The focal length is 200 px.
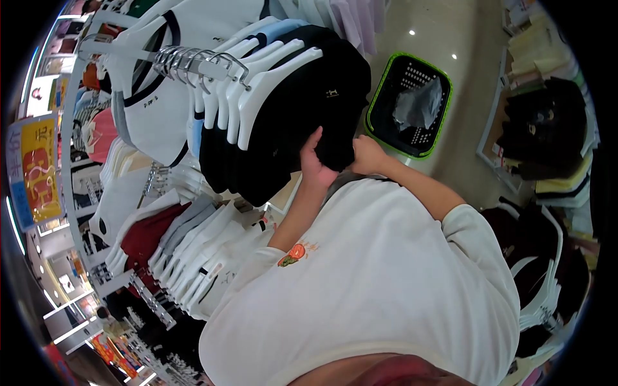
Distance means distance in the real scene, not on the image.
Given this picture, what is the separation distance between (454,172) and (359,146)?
1.273 m

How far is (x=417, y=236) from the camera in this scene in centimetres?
23.8

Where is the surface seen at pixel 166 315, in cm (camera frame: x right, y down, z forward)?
(-37.7, 34.5, 36.9)

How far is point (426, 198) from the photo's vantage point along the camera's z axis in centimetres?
33.6

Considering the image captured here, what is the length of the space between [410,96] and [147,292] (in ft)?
5.132

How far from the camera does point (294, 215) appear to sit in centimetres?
42.3

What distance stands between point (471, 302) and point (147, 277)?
0.814 metres

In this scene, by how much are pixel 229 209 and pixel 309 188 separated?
0.332 metres

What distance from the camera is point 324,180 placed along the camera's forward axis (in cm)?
40.8

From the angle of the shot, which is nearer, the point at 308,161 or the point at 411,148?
the point at 308,161

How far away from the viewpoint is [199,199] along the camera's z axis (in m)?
0.585

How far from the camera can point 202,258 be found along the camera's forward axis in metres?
0.504

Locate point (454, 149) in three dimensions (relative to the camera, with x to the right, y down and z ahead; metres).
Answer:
(1.039, -0.289, 1.033)

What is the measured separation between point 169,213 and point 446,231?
706mm

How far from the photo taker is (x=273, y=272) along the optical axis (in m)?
0.259

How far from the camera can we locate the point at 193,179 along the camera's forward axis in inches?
25.29

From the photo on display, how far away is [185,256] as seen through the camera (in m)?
0.498

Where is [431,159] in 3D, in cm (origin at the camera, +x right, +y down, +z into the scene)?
(93.7, -23.5, 120.6)

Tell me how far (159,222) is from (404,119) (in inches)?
51.93
